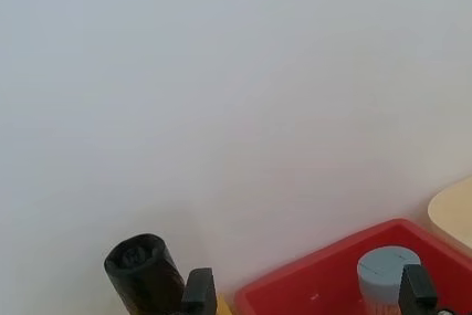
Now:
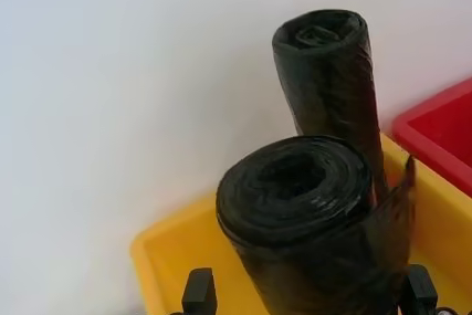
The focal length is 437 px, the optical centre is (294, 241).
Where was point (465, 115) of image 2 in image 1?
[303, 284]
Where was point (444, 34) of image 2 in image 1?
[280, 227]
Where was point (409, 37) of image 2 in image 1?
[250, 230]
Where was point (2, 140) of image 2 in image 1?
out of view
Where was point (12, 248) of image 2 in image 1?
out of view
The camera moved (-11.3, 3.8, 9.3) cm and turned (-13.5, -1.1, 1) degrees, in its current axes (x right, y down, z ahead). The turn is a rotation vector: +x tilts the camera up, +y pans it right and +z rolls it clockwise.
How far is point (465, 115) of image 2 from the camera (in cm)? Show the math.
Same point in image 1: (303, 284)
Lens distortion: small
Corrected for the turn = (303, 284) rotated by (13.5, 1.1, -1) degrees = (311, 180)
Shift in x = 311 − 465 = -154 px
Pixels from centre = 311 − 294 = 17 px
Depth = (focal length × move right − pixels from centre × move ahead) / shift = (437 × (-11.3) − 17 × 9.3) / (-154) = (-4938.1 − 158.1) / (-154) = -5096.2 / (-154) = 33.1 cm
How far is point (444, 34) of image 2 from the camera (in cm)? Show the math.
Same point in image 1: (280, 227)
Lens distortion: small
Corrected for the turn = (280, 227) rotated by (13.5, 1.1, -1) degrees = (287, 121)
Shift in x = 287 − 444 = -157 px
Pixels from centre = 287 − 294 = -7 px
Depth = (focal length × move right − pixels from centre × move ahead) / shift = (437 × (-11.3) − (-7) × 9.3) / (-157) = (-4938.1 − (-65.1)) / (-157) = -4873 / (-157) = 31.0 cm
